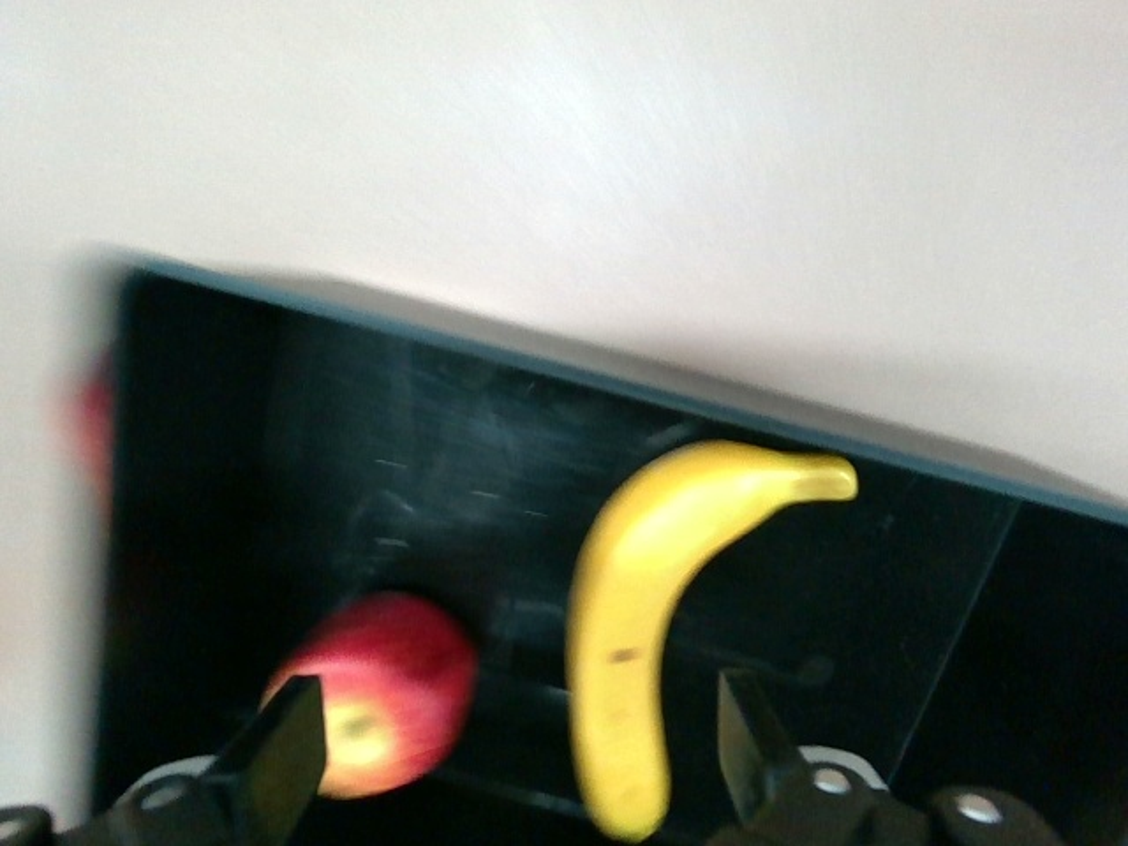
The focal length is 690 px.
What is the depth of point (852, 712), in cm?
30.2
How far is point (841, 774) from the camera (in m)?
0.104
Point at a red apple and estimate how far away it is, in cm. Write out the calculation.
Pixel: (393, 660)
Endpoints: (335, 616), (429, 771)
Apparent span = √((429 − 335)² + (771 − 616)²) = 181 px
True span ≈ 7.1 cm
Depth = focal length × true span / apparent span = 690 × 7.1 / 181 = 27.1 cm
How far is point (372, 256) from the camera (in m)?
0.269
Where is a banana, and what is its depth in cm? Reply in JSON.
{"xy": [698, 497], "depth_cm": 23.5}
